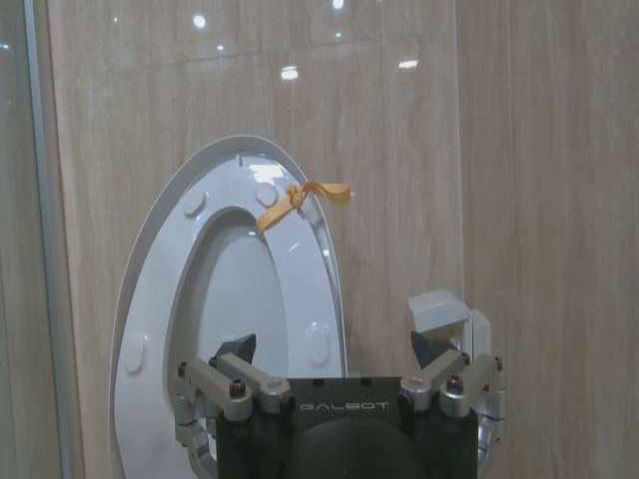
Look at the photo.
The surface at <603, 176>: less than 20 cm from camera? (Y/N)
N
For this image, is the surface at <32, 213> less than 30 cm away from the camera? (Y/N)
N
Distance of the surface at <475, 348> relative to the surface at <603, 176>? Tell me briefly.
approx 33.9 cm
Is the surface at <298, 195> or is the surface at <475, 348> the farther one from the camera? Tell me briefly.
Farther: the surface at <475, 348>
What's the depth of the surface at <242, 245> in this frame? Tell me briefly.
Depth: 57.9 cm.
Calculate the distance from the surface at <242, 245> to the surface at <298, 195>. Tell me briefly.
My estimate is 13.5 cm.
Report the point-to-point distance between the surface at <32, 213> and the surface at <290, 187>. Tell me briefly.
Around 74.4 cm.
